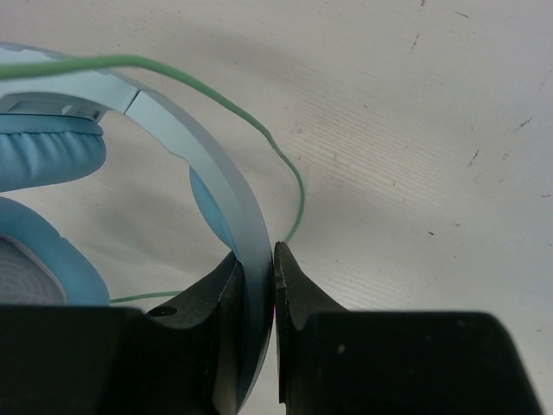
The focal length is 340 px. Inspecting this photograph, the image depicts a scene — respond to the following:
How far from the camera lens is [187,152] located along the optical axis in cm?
10.5

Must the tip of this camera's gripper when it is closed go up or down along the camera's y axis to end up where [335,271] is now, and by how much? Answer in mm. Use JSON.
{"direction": "down", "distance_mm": 36}

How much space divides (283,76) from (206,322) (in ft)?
0.854

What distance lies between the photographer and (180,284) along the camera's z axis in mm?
322

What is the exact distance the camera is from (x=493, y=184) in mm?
272

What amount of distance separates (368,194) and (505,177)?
0.109 m

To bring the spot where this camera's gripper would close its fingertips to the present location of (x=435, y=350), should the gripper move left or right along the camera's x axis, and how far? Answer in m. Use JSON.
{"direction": "right", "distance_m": 0.022}

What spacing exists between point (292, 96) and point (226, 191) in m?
0.204

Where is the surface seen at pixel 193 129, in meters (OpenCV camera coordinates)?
(-0.027, -0.026, 0.107)

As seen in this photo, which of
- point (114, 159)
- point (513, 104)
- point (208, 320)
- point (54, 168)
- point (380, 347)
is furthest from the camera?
point (114, 159)

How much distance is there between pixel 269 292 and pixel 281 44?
0.236m

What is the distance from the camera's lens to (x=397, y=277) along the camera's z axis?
0.292 meters

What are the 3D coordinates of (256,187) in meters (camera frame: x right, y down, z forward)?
(-0.018, -0.023, 0.300)

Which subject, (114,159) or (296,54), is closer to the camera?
(296,54)

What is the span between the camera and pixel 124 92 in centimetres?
10.3

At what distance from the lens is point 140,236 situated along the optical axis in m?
0.321

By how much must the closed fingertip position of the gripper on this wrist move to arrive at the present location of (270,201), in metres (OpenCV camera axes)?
(0.001, -0.027, 0.150)

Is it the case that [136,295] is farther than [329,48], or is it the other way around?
[136,295]

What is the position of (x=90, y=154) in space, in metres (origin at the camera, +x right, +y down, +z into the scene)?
(-0.071, -0.022, 0.128)

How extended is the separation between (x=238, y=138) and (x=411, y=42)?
0.160 metres

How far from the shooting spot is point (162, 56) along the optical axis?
29.7cm

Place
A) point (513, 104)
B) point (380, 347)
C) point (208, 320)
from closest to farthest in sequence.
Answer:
point (380, 347) < point (208, 320) < point (513, 104)

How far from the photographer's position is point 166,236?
31.8cm

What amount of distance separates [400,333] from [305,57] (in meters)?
0.285

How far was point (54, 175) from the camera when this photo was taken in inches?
4.73

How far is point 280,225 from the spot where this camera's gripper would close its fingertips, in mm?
152

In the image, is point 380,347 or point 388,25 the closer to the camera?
point 380,347
